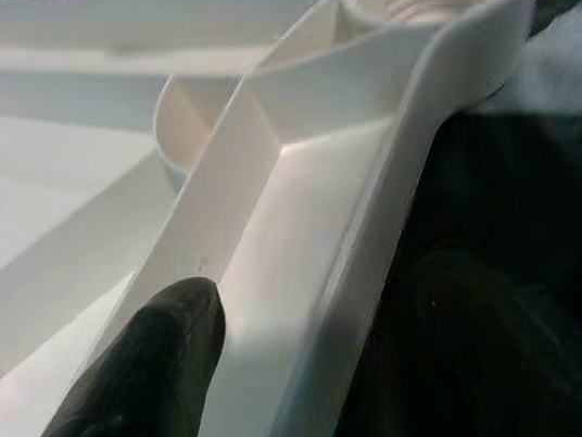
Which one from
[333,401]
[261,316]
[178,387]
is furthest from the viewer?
[261,316]

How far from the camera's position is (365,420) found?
100 mm

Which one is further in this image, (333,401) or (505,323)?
(333,401)

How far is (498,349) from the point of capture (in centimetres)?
6.7

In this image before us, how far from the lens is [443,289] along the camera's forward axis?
0.280ft

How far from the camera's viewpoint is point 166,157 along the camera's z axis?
0.156m

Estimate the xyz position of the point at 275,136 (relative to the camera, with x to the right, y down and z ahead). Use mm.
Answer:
(-6, -30, 163)

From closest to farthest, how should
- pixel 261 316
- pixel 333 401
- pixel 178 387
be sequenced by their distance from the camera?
pixel 178 387 < pixel 333 401 < pixel 261 316

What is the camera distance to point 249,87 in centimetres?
15.0

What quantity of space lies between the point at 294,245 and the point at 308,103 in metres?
0.048

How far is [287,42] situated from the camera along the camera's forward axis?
0.157 m

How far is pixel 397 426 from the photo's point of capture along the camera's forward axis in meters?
0.095

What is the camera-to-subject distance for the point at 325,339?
0.093 metres

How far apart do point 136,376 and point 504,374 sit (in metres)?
0.054

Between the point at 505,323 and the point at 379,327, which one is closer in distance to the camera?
the point at 505,323

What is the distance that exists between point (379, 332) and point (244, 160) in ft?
0.246

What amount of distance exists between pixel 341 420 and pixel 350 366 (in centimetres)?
1.2

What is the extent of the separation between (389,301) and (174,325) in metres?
0.058

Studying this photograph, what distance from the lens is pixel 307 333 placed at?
0.092 m

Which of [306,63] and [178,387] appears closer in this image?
[178,387]

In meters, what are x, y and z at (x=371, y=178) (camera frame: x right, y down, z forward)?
(0.020, -0.010, 0.110)

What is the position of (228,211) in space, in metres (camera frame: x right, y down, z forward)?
(-0.021, -0.002, 0.147)
